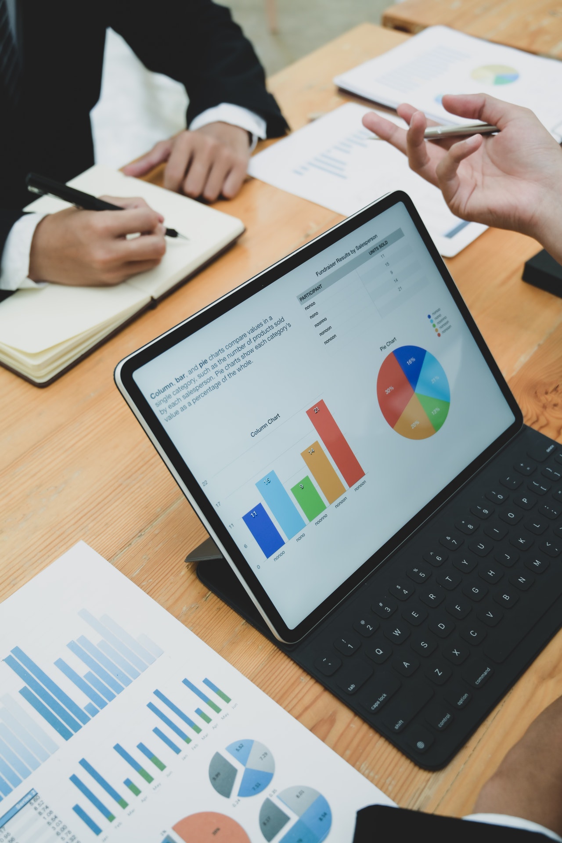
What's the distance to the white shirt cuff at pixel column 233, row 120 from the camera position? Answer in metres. 0.891 m
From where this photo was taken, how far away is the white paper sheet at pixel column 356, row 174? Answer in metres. 0.856 m
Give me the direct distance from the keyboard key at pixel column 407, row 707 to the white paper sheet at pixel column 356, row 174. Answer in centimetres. 54.4 cm
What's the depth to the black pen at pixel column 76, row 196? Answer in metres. 0.730 m
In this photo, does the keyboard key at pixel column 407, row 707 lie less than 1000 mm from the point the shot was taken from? Yes
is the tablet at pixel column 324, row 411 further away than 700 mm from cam No
